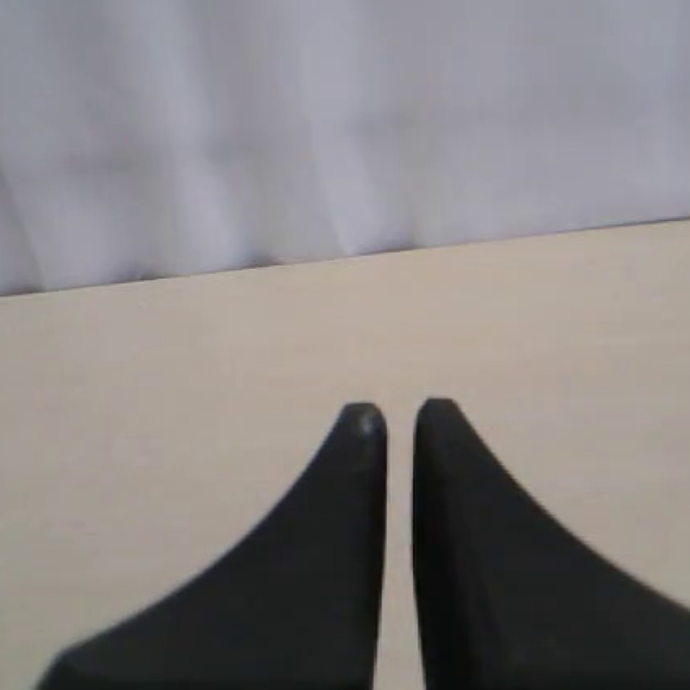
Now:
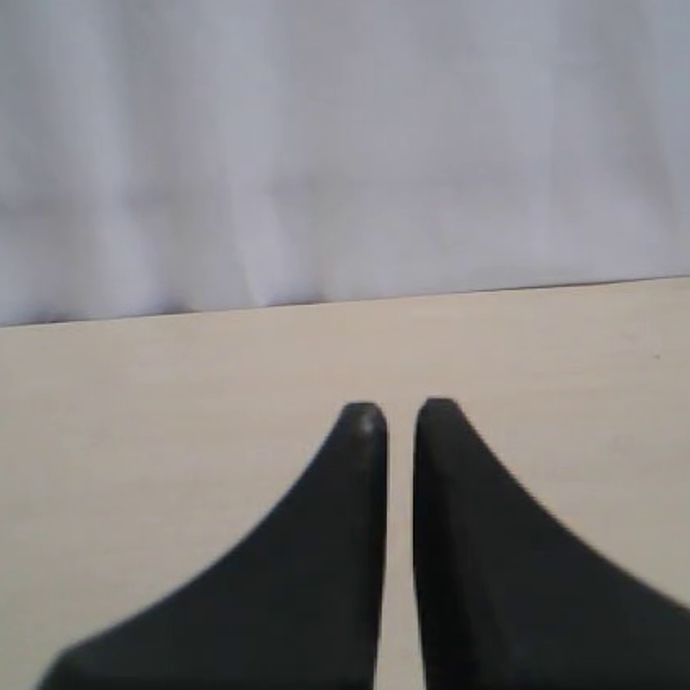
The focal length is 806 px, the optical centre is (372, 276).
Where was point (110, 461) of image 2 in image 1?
[198, 432]
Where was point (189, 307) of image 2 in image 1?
[275, 259]
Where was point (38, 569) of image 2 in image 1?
[126, 554]
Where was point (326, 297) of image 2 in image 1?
[420, 243]
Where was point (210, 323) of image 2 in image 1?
[297, 276]
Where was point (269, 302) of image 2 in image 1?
[358, 251]
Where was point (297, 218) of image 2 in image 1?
[383, 160]
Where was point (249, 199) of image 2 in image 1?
[331, 141]
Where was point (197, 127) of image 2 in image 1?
[271, 65]
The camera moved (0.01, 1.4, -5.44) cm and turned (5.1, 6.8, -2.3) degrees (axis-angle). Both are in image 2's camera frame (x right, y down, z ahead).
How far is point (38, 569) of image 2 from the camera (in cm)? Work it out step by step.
In image 1: (126, 554)
Lens distortion: small
Without the rotation = (126, 554) rotated by (-5.1, -6.8, 2.3) degrees = (-8, 639)
Parallax in y = 639 − 569 = 70 px
Pixels from centre = 639 − 276 = 363 px
Depth = (focal length × move down − pixels from centre × move ahead) ÷ parallax = (806 × 1.4 − 363 × (-5.44)) ÷ 70 = (1128.4 − (-1974.72)) ÷ 70 = 3103.12 ÷ 70 = 44.3 cm
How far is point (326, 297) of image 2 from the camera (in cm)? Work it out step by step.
In image 1: (420, 243)
Lens distortion: small
Without the rotation = (420, 243) rotated by (-5.1, -6.8, 2.3) degrees = (324, 315)
Parallax in y = 315 − 297 = 18 px
Pixels from centre = 315 − 276 = 39 px
Depth = (focal length × move down − pixels from centre × move ahead) ÷ parallax = (806 × 1.4 − 39 × (-5.44)) ÷ 18 = (1128.4 − (-212.16)) ÷ 18 = 1340.56 ÷ 18 = 74.5 cm
